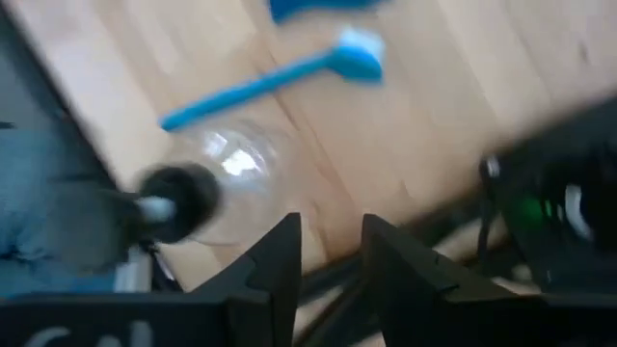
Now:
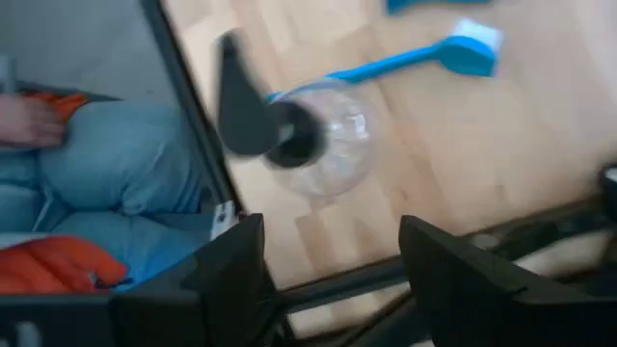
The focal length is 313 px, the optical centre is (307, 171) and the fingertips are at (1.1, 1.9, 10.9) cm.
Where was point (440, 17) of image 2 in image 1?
[327, 23]
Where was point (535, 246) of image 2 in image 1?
[438, 237]
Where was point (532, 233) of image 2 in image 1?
[434, 225]
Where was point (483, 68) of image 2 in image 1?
[371, 75]
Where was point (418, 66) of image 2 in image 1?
[312, 76]
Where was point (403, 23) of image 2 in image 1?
[292, 30]
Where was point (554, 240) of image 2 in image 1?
[452, 229]
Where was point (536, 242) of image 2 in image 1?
[438, 233]
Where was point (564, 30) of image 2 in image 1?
[437, 31]
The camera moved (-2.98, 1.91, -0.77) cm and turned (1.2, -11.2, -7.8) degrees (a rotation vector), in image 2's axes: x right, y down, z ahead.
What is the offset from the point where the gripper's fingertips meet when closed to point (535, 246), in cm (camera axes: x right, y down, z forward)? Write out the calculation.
In image 1: (438, 237)
Lens distortion: small, but the point shifts too little to triangulate reliably
Depth by eye ≈ 23.7 cm
Right of the camera ≈ 17.5 cm
Down from the camera ≈ 5.7 cm
From the fingertips = (right, down, depth) - fingertips = (17.5, 5.7, 23.7) - (1.1, 1.9, 10.9) = (16.4, 3.8, 12.8) cm
If I closed now, would that point be between the fingertips? no
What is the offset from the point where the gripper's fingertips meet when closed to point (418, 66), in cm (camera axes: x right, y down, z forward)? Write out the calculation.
In image 1: (312, 76)
Lens distortion: small
With the camera's turn undone = (312, 76) rotated by (-1.2, 11.2, 7.8) degrees = (387, 87)
Parallax in x = 387 - 418 = -31 px
Pixels from centre = 387 - 307 = 80 px
Depth = (focal length × move right - pixels from centre × move ahead) / parallax = (313 × (-2.98) - 80 × (-0.77)) / (-31) = (-932.74 - (-61.6)) / (-31) = -871.14 / (-31) = 28.1 cm
Right of the camera ≈ 10.1 cm
Down from the camera ≈ -9.5 cm
From the fingertips = (right, down, depth) - fingertips = (10.1, -9.5, 28.1) - (1.1, 1.9, 10.9) = (9.0, -11.4, 17.2) cm
If I closed now, would that point be between the fingertips? no
